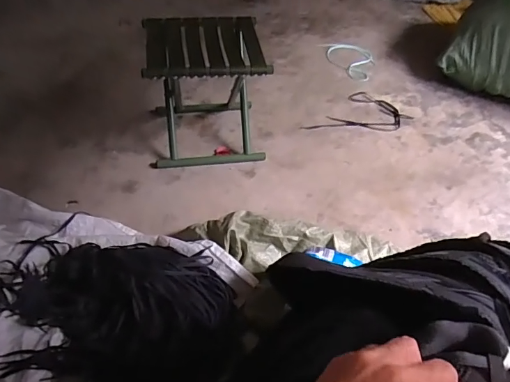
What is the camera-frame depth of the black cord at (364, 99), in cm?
135.7
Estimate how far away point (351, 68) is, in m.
1.569
